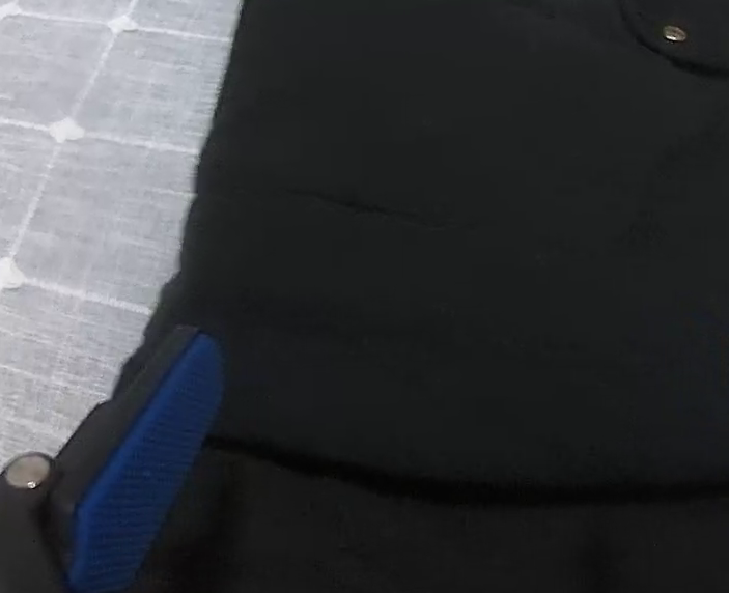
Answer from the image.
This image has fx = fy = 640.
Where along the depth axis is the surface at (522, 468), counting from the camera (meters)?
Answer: 0.165 meters
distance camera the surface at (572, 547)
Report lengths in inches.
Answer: 6.1 inches
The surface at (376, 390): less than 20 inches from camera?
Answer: yes
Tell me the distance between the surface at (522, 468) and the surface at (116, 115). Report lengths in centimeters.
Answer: 19.2 centimeters
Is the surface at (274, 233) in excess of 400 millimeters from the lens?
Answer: no
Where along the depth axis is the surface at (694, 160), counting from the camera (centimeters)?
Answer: 23.0 centimeters
